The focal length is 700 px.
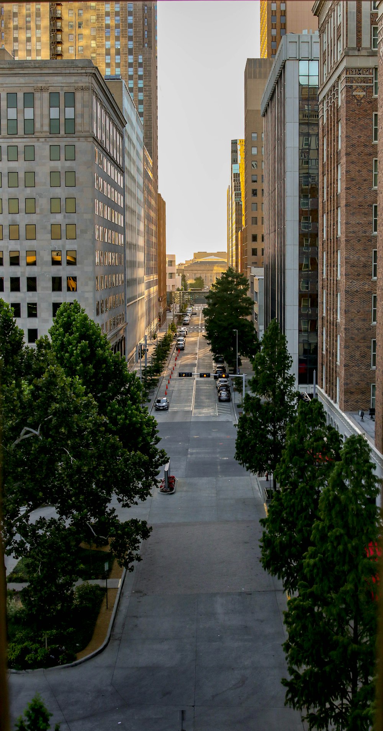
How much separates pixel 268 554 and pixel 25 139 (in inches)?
1947

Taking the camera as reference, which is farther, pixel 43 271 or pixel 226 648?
pixel 43 271

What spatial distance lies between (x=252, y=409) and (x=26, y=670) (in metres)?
18.1

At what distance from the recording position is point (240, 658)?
24.7 metres

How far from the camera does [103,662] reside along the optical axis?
81.4ft

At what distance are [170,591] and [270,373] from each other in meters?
12.9

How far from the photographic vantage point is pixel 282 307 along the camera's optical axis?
2891 inches

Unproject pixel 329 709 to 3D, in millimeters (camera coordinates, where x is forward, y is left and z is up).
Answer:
(17000, -3357, -8357)

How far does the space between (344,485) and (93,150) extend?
171 feet

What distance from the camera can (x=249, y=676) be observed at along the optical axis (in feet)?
77.0

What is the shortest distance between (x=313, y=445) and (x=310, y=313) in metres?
47.6

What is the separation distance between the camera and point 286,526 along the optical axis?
77.4 feet

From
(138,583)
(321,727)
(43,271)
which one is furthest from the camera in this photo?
(43,271)

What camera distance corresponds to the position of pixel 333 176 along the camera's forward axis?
48.4 m

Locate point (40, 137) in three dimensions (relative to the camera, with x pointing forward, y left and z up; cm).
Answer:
(6181, 1329, 2012)

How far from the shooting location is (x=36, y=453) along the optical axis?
23781 mm

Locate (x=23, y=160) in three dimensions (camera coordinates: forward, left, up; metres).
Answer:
(61.75, 14.76, 18.11)

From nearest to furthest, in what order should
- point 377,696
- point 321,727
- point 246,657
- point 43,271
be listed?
point 377,696 → point 321,727 → point 246,657 → point 43,271

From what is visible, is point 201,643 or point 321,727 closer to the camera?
point 321,727

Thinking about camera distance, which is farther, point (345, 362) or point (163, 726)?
point (345, 362)

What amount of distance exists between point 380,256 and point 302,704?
22499 mm

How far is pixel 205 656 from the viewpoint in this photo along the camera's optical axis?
2481 centimetres

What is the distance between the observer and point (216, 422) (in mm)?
66812
